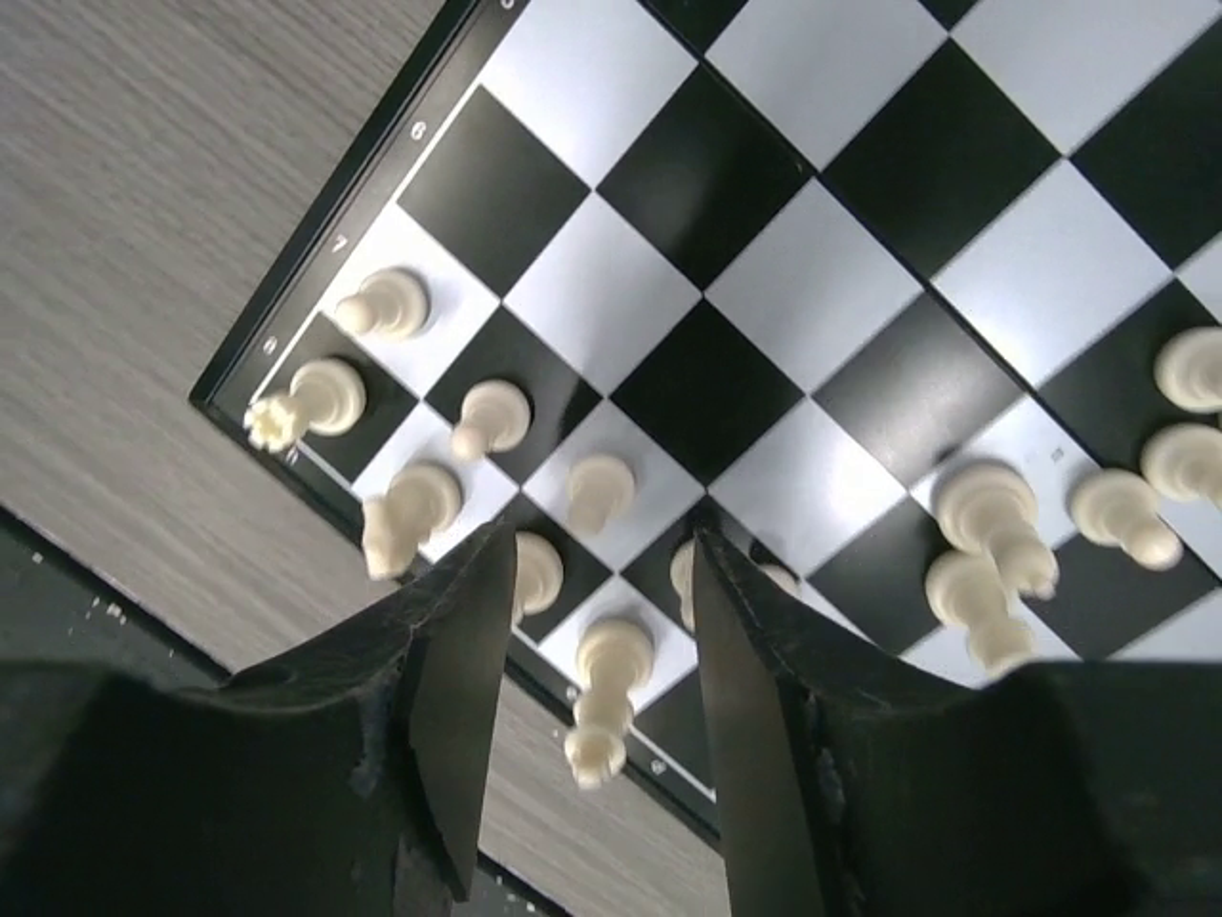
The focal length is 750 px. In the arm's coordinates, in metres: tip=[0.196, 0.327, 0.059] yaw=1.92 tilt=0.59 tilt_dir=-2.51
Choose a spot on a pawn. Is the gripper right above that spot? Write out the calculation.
Pawn: pixel (1114, 505)
Spot straight below the gripper: (612, 522)
Offset right in the picture ≈ 0.102 m
Offset up in the picture ≈ 0.008 m
Picture right, in the arm's axes = (cos(yaw), sin(yaw)) = (cos(1.92), sin(1.92)) = (-0.342, 0.940)
Picture up, in the arm's axes = (-sin(yaw), cos(yaw)) = (-0.940, -0.342)
Move = offset right × picture right + offset up × picture up = 0.102 × (-0.342, 0.940) + 0.008 × (-0.940, -0.342) = (-0.042, 0.093) m
New position = tip + move = (0.196, 0.327) + (-0.042, 0.093) = (0.154, 0.420) m
Distance to move = √((-0.042)² + 0.093²) = 0.102 m
Lined up (within 0.02 m)? 0.102 ≥ 0.02, so no
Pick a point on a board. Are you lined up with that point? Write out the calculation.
Board: pixel (799, 256)
Spot straight below the gripper: (612, 522)
Offset right in the picture ≈ 0.036 m
Offset up in the picture ≈ 0.055 m
Picture right, in the arm's axes = (cos(yaw), sin(yaw)) = (cos(1.92), sin(1.92)) = (-0.342, 0.940)
Picture up, in the arm's axes = (-sin(yaw), cos(yaw)) = (-0.940, -0.342)
Move = offset right × picture right + offset up × picture up = 0.036 × (-0.342, 0.940) + 0.055 × (-0.940, -0.342) = (-0.064, 0.015) m
New position = tip + move = (0.196, 0.327) + (-0.064, 0.015) = (0.132, 0.342) m
Distance to move = √((-0.064)² + 0.015²) = 0.066 m
Lined up (within 0.02 m)? 0.066 ≥ 0.02, so no
